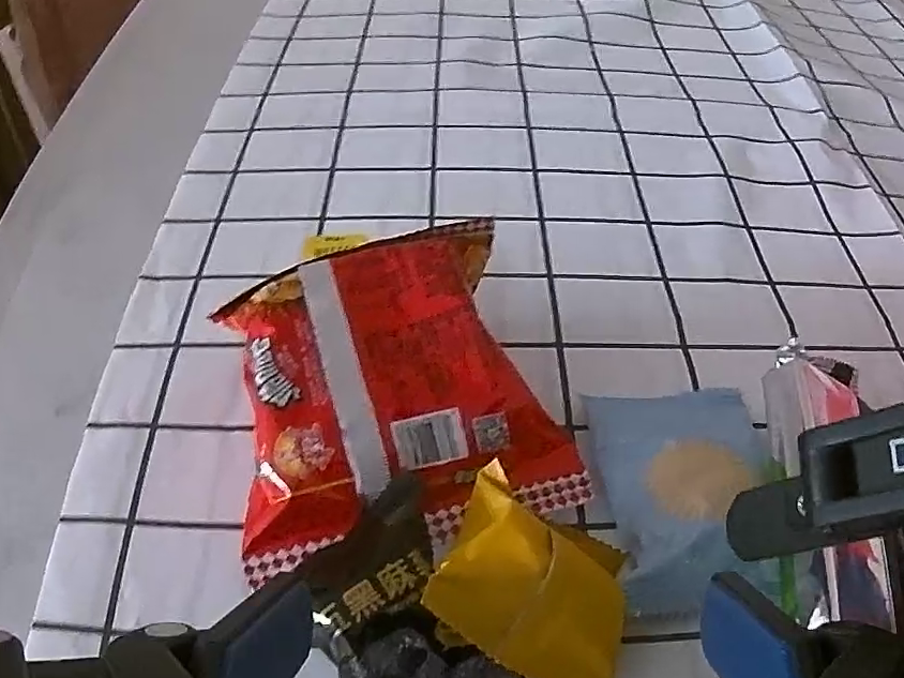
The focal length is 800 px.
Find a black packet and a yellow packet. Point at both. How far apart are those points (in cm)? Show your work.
Black packet: pixel (433, 667), depth ≈ 18.0 cm
Yellow packet: pixel (529, 603), depth ≈ 18.6 cm
Offset across the image ≈ 2.7 cm
Depth offset = 18.6 - 18.0 = 0.6 cm
Total distance = sqrt(offset across the image^2 + depth offset^2) = sqrt(2.7^2 + 0.6^2) = 2.8 cm
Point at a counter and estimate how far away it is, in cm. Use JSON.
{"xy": [111, 282], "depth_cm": 30.1}
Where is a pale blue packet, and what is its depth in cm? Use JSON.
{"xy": [679, 496], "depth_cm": 22.8}
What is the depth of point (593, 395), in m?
0.274
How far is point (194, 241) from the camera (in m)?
0.317
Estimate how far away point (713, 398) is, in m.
0.271
